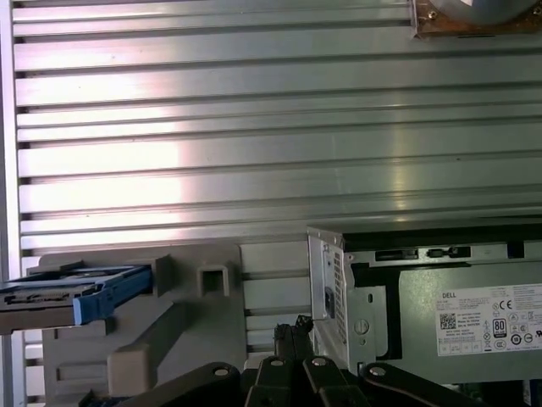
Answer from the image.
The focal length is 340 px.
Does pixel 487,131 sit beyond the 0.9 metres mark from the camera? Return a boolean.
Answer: False
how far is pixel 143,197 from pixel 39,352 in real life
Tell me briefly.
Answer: 0.202 metres
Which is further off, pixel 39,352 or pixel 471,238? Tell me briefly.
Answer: pixel 39,352
